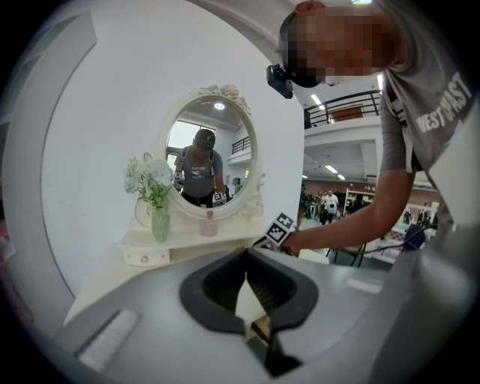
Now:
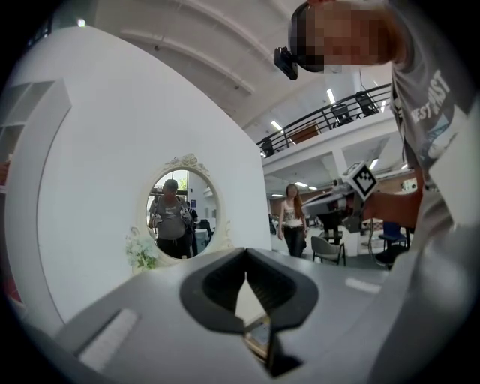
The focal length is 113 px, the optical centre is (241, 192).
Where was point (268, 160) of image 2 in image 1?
[302, 134]
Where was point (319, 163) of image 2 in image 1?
[358, 150]
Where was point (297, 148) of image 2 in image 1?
[337, 126]
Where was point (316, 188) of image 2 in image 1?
[344, 178]
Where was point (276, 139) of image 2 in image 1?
[315, 113]
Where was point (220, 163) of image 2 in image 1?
[262, 107]
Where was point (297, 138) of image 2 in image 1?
[338, 116]
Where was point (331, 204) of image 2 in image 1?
moved
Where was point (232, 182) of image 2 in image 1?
[273, 132]
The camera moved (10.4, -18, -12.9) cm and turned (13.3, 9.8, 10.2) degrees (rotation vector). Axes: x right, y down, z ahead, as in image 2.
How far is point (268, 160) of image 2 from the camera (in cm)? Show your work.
In image 1: (302, 134)
Lens distortion: too large to triangulate
Depth ≈ 349.0 cm
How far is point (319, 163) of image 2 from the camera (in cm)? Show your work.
In image 1: (358, 150)
Lens distortion: too large to triangulate
Depth ≈ 312.1 cm
